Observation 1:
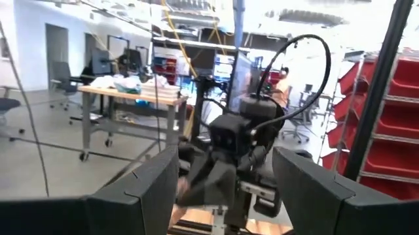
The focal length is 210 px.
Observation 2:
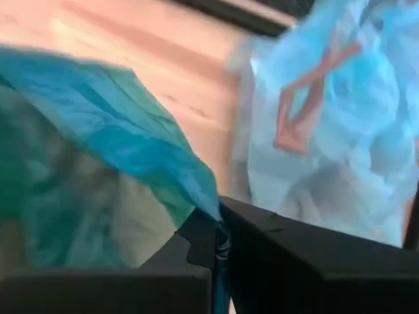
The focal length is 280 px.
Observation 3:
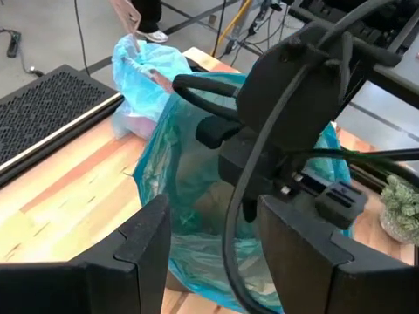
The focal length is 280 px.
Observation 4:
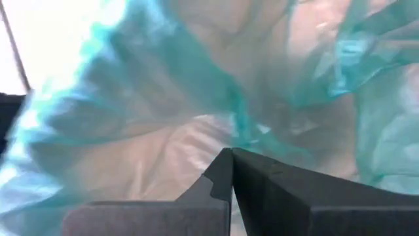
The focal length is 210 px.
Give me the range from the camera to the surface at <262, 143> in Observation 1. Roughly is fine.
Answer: 1 foot
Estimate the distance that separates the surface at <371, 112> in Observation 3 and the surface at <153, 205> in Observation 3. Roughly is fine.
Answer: 9 feet
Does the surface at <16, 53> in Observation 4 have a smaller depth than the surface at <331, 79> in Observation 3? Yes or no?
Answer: no
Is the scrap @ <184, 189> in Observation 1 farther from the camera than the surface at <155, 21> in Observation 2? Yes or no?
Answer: no
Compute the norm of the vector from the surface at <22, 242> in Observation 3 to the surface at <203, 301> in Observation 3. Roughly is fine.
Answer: 1 foot
